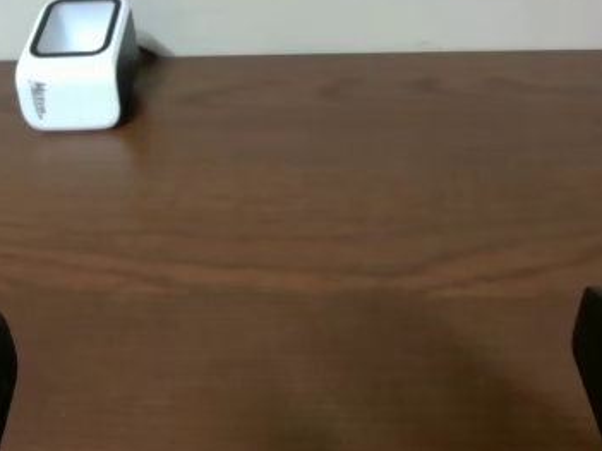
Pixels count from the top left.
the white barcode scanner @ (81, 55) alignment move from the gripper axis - left by 17.1 cm, then down by 5.4 cm
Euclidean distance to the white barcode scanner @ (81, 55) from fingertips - 42.9 cm
